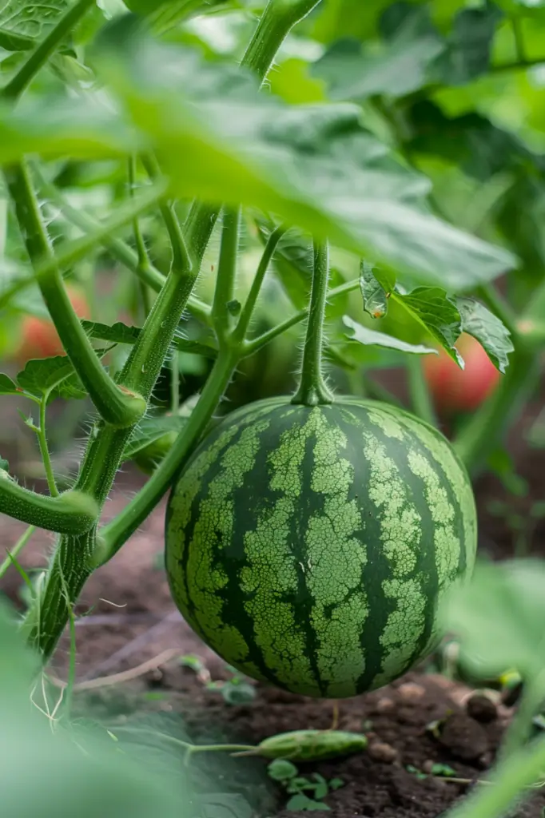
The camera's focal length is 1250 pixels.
ok so the watermelon at (x=320, y=542) and the green leaf at (x=288, y=162), which one is further away from the camera in this shot
Reply in plain English.
Answer: The watermelon is the more distant one.
Verify: the hairy stem at (x=169, y=462) has smaller depth from the camera than the surface at (x=477, y=148). Answer yes or no.
Answer: Yes
Can you estimate how far the watermelon stem at (x=314, y=336) is from the watermelon at (x=320, y=542)? Reply in plain English.
Answer: That's roughly 13.7cm.
i need the depth for the surface at (x=366, y=151)
Reply in plain English.
Answer: 57.7cm.
Which is closer to the camera if you compare the watermelon stem at (x=314, y=336) and the surface at (x=196, y=669)? Reply in plain English.
Answer: The watermelon stem at (x=314, y=336), it seems.
Kindly provide the distance between the hairy stem at (x=169, y=462) and the green leaf at (x=288, y=162). Reply in plain English.
Answer: About 36.0cm apart.
The surface at (x=392, y=610) is how far from the camera? Reply in plain English.
Answer: I'd estimate 79.4cm.
